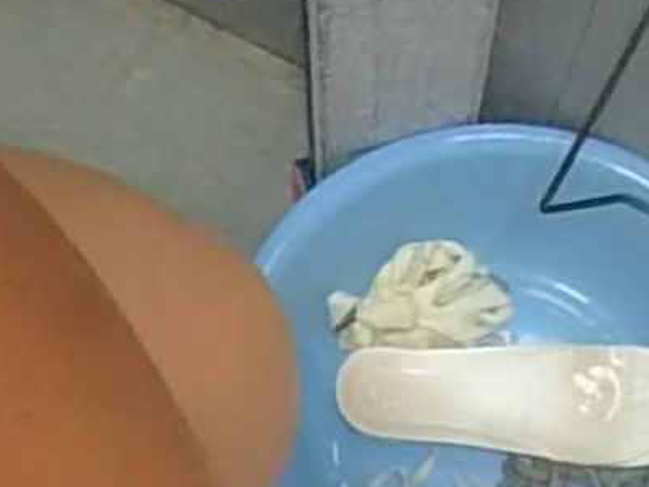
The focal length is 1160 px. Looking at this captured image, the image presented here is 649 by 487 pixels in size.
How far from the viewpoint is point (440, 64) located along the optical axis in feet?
2.139

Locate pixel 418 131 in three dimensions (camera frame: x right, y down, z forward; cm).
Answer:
(5.7, -6.7, 69.4)

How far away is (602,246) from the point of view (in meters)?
0.723

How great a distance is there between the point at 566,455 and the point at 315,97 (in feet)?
0.889

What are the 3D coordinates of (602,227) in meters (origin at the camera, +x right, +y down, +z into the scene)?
(0.172, -0.010, 0.715)

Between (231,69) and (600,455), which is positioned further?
(231,69)

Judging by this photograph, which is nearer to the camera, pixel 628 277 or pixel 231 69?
pixel 628 277

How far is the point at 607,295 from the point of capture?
0.739 metres

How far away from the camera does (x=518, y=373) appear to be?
728 millimetres

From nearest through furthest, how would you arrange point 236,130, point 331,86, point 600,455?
point 331,86 < point 600,455 < point 236,130

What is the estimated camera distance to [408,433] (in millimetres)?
715

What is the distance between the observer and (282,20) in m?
0.821

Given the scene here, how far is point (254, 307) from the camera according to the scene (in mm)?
323

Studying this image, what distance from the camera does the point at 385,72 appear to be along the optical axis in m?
0.642

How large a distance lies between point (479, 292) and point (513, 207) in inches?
2.43

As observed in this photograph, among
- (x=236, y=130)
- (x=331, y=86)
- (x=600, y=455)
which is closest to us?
(x=331, y=86)

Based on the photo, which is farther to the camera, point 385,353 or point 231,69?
point 231,69

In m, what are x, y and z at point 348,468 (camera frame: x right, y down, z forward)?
(0.015, 0.140, 0.719)

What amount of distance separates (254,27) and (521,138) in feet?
0.771

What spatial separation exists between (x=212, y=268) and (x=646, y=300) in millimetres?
469

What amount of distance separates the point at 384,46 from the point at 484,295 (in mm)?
199

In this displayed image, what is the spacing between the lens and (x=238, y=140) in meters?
0.820

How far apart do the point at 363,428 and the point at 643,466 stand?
0.175 m
